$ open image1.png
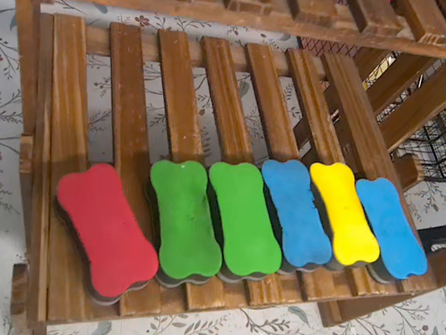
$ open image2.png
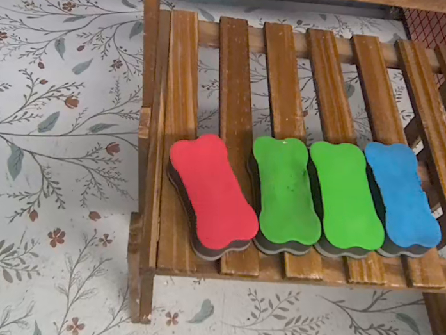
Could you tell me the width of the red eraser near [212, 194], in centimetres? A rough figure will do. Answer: Roughly 4 cm.
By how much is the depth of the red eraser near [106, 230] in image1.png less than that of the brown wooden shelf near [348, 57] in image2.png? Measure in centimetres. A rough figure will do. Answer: 14 cm.
